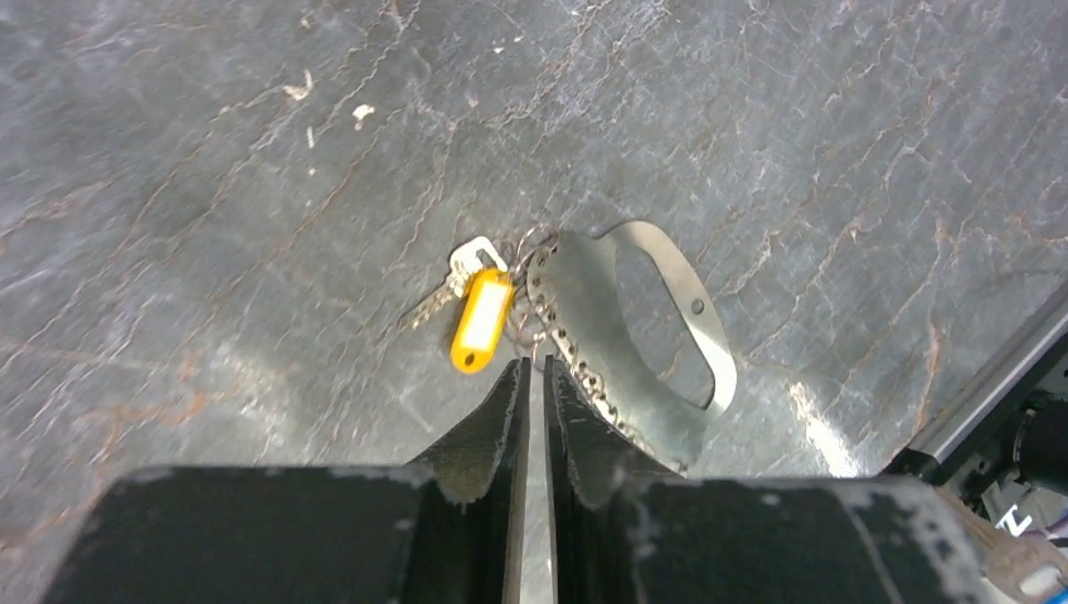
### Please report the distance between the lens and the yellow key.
24.3 centimetres

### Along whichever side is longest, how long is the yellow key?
4.9 centimetres

